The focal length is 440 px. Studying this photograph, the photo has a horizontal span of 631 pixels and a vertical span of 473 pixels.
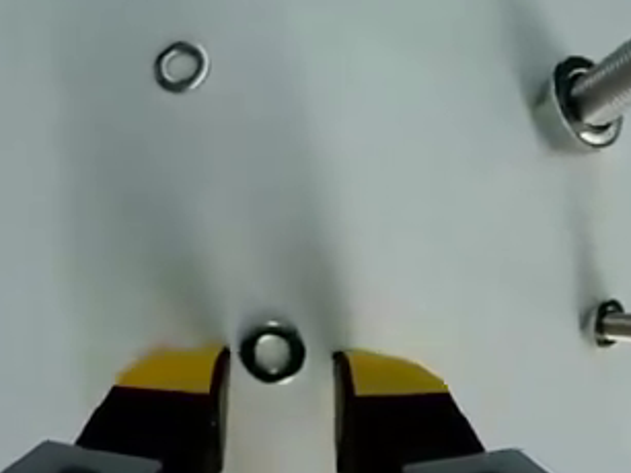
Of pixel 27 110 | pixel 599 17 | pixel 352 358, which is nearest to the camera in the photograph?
pixel 352 358

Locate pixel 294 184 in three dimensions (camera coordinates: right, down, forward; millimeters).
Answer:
(-6, -16, 134)

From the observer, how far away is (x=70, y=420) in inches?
4.72

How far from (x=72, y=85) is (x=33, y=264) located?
0.211ft

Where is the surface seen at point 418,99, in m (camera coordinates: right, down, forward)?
(0.036, -0.045, 0.140)

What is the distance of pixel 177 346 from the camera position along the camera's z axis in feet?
0.413

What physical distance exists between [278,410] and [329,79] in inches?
4.22

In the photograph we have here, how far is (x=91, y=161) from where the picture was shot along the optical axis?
0.419ft

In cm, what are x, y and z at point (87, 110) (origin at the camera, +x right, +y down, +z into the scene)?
(-7.7, -4.1, 12.9)

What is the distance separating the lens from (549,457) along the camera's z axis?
0.134 metres

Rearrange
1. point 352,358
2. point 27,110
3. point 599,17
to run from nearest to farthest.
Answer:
1. point 352,358
2. point 27,110
3. point 599,17

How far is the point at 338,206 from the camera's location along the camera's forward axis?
0.135 meters

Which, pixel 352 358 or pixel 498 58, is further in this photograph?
pixel 498 58

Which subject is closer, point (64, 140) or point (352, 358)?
point (352, 358)

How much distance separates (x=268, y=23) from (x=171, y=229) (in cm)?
7.8

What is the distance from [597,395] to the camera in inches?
5.44

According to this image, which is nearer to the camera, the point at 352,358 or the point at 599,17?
the point at 352,358

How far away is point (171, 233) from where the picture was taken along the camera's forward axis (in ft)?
0.423

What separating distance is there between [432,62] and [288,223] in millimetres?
76

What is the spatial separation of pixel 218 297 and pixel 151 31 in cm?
9.4

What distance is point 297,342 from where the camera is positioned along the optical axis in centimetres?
13.0

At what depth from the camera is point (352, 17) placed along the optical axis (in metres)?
0.141

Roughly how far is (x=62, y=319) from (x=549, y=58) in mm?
203
